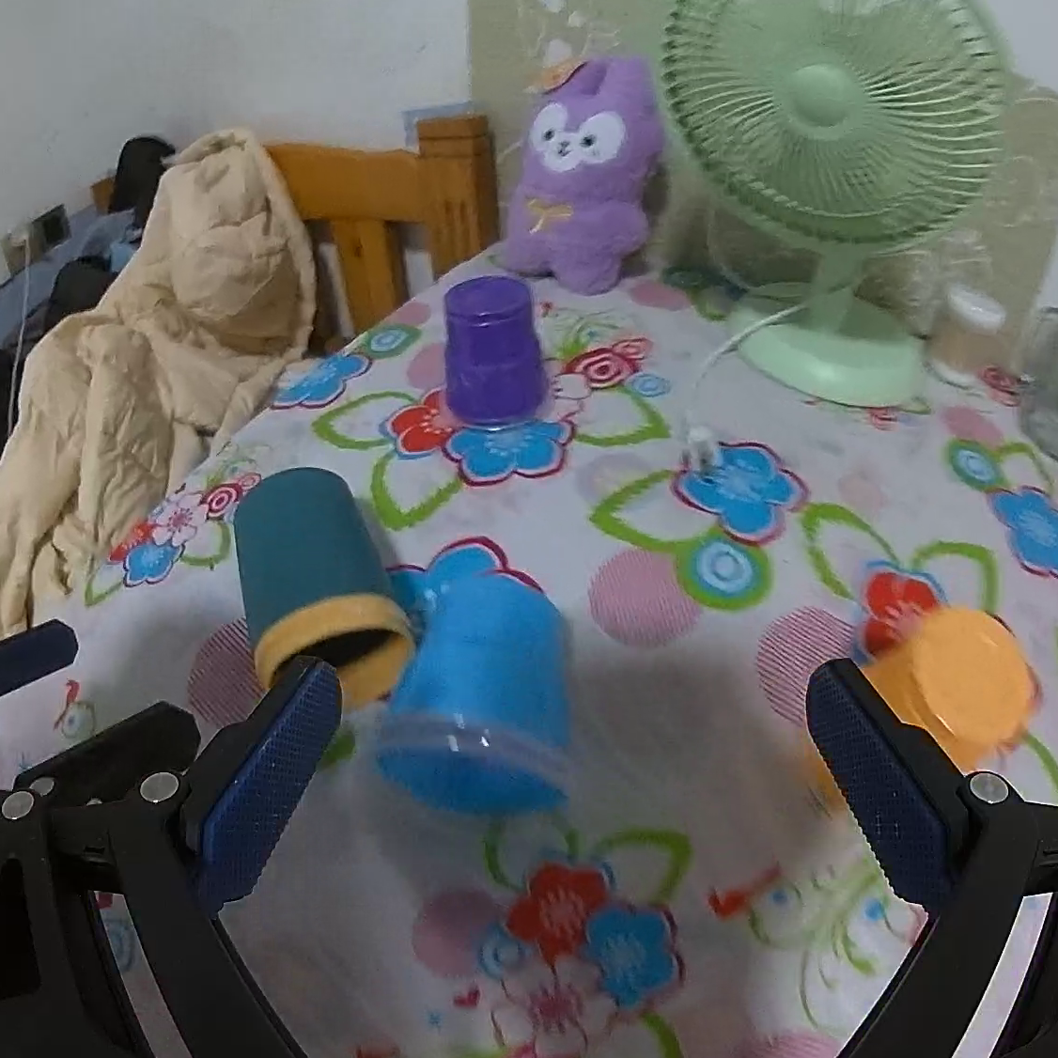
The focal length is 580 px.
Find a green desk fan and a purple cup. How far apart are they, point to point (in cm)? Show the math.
Green desk fan: at (832, 140), depth: about 23.9 cm
Purple cup: at (490, 365), depth: about 32.5 cm
Difference across the image: about 21.5 cm
Depth difference = 32.5 - 23.9 = 8.6 cm
Distance = sqrt(difference across the image^2 + depth difference^2) = sqrt(21.5^2 + 8.6^2) = 23.2 cm
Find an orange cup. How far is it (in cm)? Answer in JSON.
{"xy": [954, 685], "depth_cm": 14.5}
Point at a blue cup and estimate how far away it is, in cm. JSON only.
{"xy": [484, 694], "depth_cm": 16.4}
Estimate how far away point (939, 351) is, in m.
0.42
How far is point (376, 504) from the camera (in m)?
0.31
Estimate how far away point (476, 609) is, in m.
0.20
